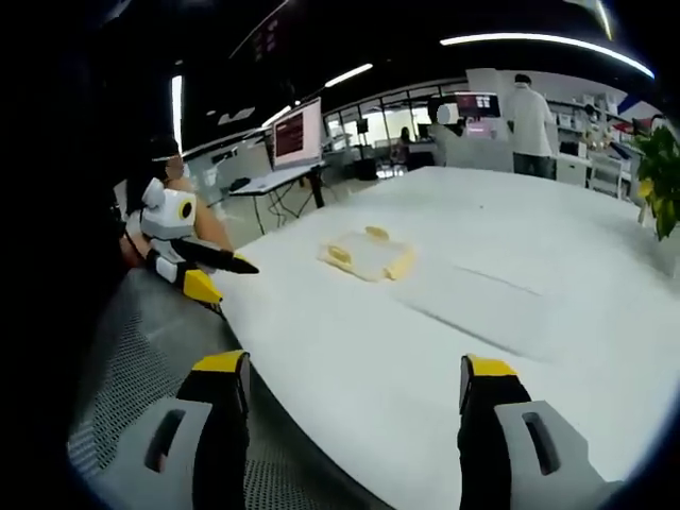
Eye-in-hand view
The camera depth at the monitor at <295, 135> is 0.774 meters.
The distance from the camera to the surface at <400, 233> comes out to 0.467 meters.
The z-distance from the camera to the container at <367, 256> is 0.405 meters.
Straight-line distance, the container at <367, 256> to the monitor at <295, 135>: 0.652 meters.
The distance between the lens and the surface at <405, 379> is 0.191 meters.
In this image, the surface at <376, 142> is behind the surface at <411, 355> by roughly 4.619 meters.
